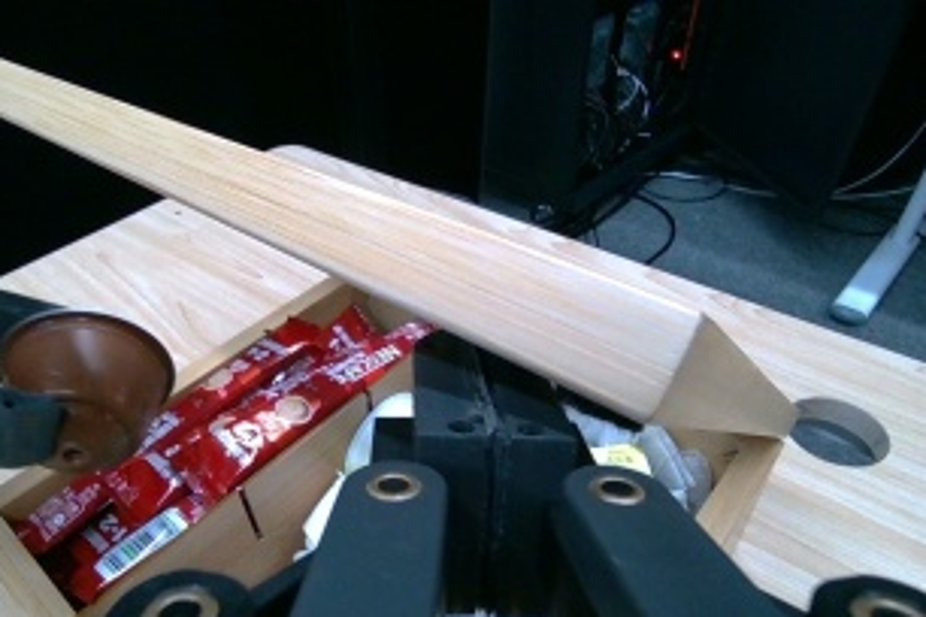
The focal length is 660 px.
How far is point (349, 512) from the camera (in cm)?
6.8
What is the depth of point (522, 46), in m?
1.445
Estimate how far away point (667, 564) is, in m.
0.060
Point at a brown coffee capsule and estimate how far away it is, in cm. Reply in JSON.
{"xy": [77, 355], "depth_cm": 19.4}
